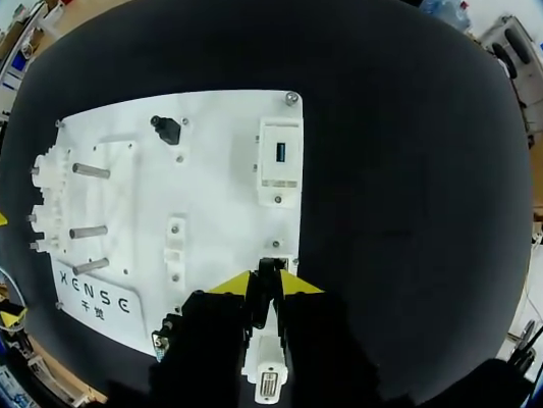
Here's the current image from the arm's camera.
point 122,177 observed depth: 15.4 centimeters
depth order the Ethernet plug located at 269,281 vs point 108,252 - farther: point 108,252
measured depth of point 276,243: 15.5 centimeters
depth at point 255,57: 16.3 centimeters
direct distance the Ethernet plug located at 269,281–point 309,187: 8.0 centimeters
